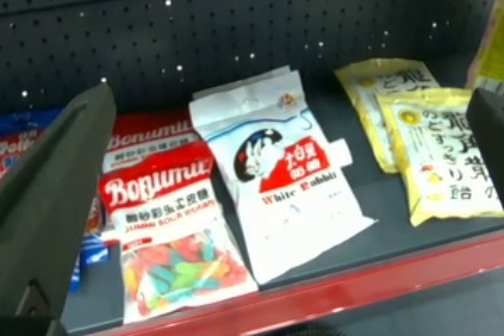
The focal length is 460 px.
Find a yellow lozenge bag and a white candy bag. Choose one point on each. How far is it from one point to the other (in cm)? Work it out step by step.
Yellow lozenge bag: pixel (451, 192), depth ≈ 50.1 cm
White candy bag: pixel (280, 163), depth ≈ 50.4 cm
Difference across the image ≈ 18.9 cm
Depth difference = 50.4 − 50.1 = 0.3 cm
Distance = √(difference across the image² + depth difference²) = √(18.9² + 0.3²) = 18.9 cm
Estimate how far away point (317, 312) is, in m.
0.485
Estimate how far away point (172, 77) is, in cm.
59.9
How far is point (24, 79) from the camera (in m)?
0.547
